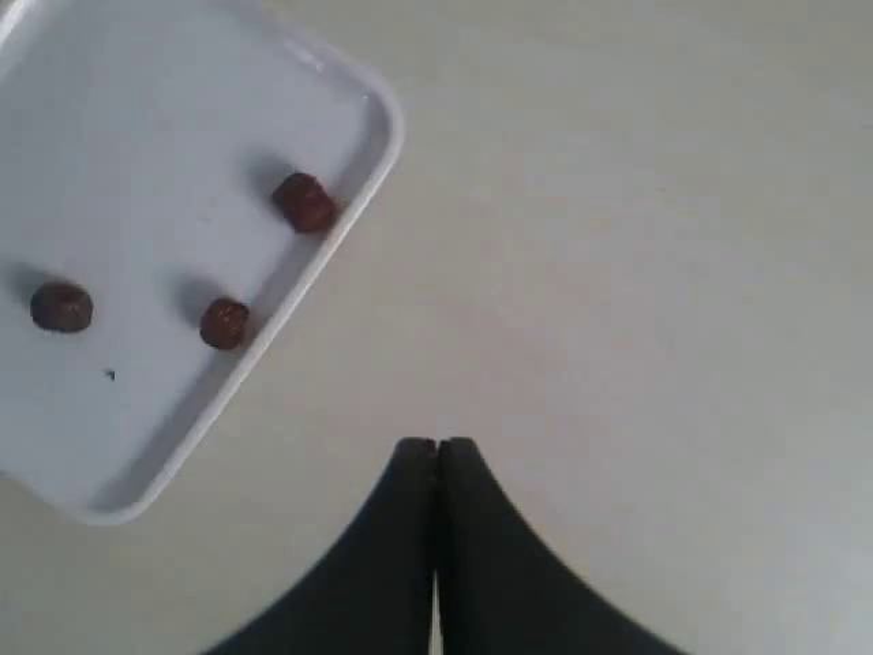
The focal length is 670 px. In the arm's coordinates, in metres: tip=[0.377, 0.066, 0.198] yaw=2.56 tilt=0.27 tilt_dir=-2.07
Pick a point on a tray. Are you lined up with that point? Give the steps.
Tray: pixel (156, 116)
Where the gripper would land: (435, 328)
Offset right in the picture ≈ -0.138 m
Offset up in the picture ≈ 0.101 m
Picture right, in the arm's axes = (cos(yaw), sin(yaw)) = (cos(2.56), sin(2.56)) = (-0.836, 0.549)
Picture up, in the arm's axes = (-sin(yaw), cos(yaw)) = (-0.549, -0.836)
Move = offset right × picture right + offset up × picture up = -0.138 × (-0.836, 0.549) + 0.101 × (-0.549, -0.836) = (0.060, -0.160) m
Goal = tip + move = (0.377, 0.066) + (0.060, -0.160) = (0.437, -0.094) m
Distance to move = √(0.060² + (-0.160)²) = 0.171 m
Lined up (within 0.02 m)? 0.171 ≥ 0.02, so no
